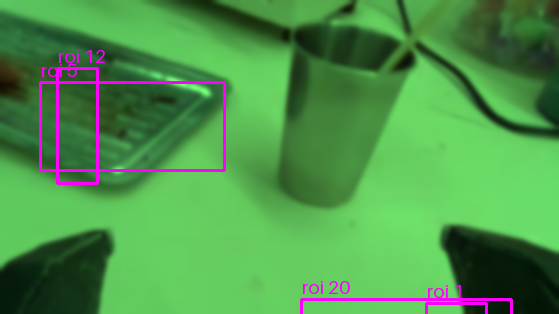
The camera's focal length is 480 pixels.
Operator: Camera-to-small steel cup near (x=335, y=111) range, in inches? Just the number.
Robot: 9.3
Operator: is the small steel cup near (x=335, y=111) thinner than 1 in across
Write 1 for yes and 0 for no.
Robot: 0
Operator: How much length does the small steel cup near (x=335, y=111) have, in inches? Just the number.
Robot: 3.9
